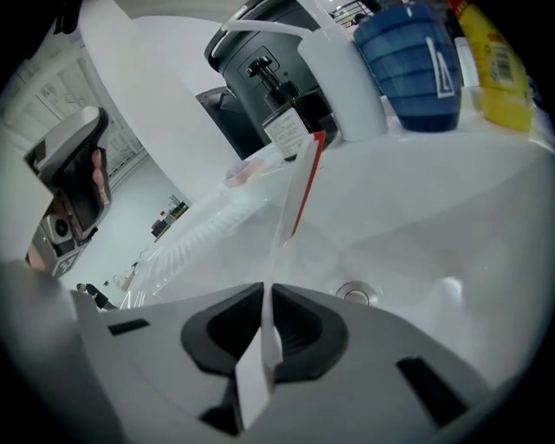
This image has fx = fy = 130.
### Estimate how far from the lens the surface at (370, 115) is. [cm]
8.4 cm

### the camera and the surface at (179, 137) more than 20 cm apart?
yep

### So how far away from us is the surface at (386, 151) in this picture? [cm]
8.9 cm

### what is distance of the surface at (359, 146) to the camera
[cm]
10.5 cm

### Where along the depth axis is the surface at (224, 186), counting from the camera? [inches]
14.7 in

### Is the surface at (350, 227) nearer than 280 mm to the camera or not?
yep

